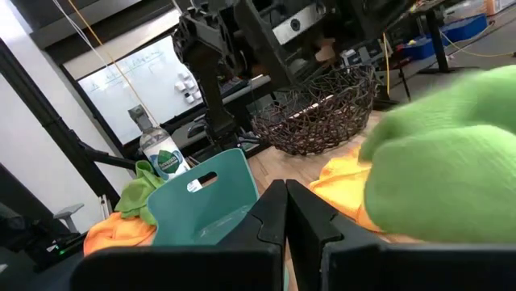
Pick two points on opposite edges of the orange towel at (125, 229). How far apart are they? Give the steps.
Real size: about 15.1 cm
Opposite edges: (86, 236), (150, 225)
Apparent size = sqrt((150 - 86)^2 + (236 - 225)^2) = 65 px
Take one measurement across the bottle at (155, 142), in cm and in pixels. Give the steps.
Real size: about 7.1 cm
Opposite edges: (143, 150), (168, 134)
Apparent size = sqrt((168 - 143)^2 + (150 - 134)^2) = 30 px
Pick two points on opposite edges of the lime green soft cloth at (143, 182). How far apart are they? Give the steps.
Real size: about 13.1 cm
Opposite edges: (135, 215), (148, 162)
Apparent size = sqrt((148 - 135)^2 + (215 - 162)^2) = 55 px
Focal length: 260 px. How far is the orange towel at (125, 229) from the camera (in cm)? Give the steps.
Distance = focal length * real size / apparent size = 260 * 15.1 / 65 = 60.4 cm
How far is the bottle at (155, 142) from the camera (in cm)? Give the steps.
Distance = focal length * real size / apparent size = 260 * 7.1 / 30 = 61.5 cm
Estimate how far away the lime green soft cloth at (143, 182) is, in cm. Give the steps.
Distance = focal length * real size / apparent size = 260 * 13.1 / 55 = 61.9 cm
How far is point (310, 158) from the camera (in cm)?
58.7
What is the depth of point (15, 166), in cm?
239.7
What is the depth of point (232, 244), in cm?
5.8
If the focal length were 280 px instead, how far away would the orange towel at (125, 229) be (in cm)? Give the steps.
Distance = focal length * real size / apparent size = 280 * 15.1 / 65 = 65.0 cm
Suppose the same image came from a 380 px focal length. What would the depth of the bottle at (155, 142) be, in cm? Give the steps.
Distance = focal length * real size / apparent size = 380 * 7.1 / 30 = 89.9 cm
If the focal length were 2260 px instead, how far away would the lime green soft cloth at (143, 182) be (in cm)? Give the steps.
Distance = focal length * real size / apparent size = 2260 * 13.1 / 55 = 538.3 cm
